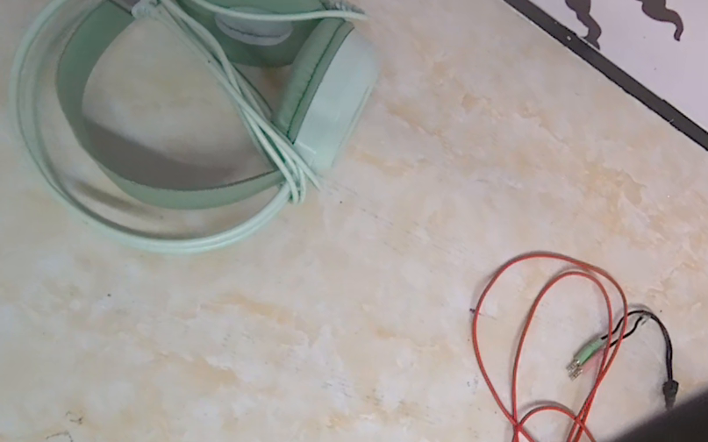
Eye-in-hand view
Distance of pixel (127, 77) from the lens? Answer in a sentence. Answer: Pixel (127, 77) is at a depth of 18.1 in.
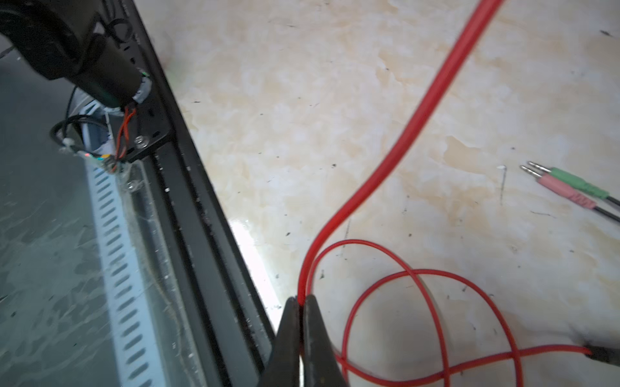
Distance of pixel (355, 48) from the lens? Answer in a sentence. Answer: Pixel (355, 48) is at a depth of 10.4 in.
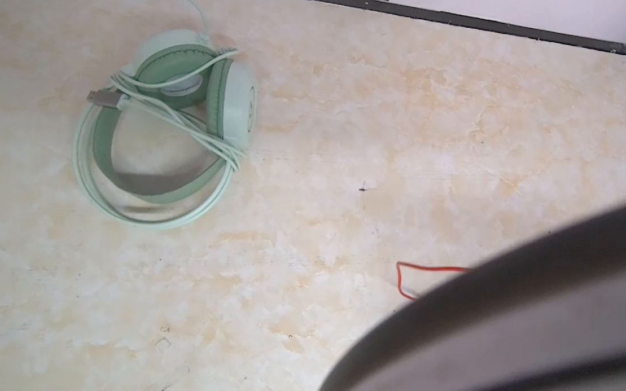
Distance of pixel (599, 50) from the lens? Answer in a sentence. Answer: Pixel (599, 50) is at a depth of 29.0 in.
